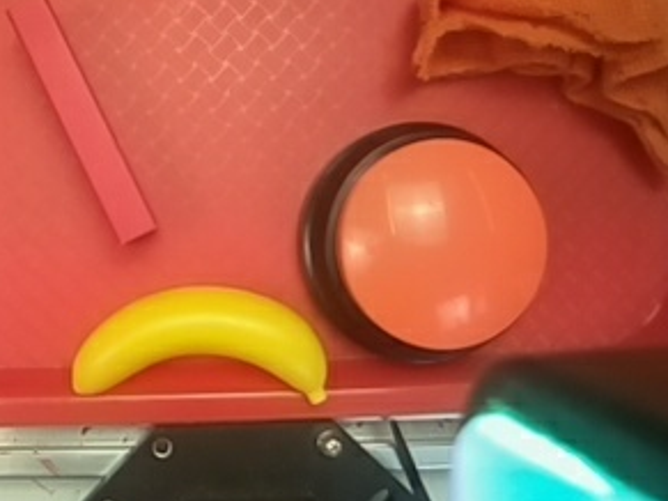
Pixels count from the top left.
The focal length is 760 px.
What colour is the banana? The banana is yellow.
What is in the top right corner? It is a crumpled orange cloth.
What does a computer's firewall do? A firewall monitors network traffic and blocks connections that aren't allowed.
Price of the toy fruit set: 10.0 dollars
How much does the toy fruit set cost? The toy fruit set costs 10.0 dollars.
From the camera, how far is the surface at (157,293)? [cm] Round it. approximately 30 centimetres
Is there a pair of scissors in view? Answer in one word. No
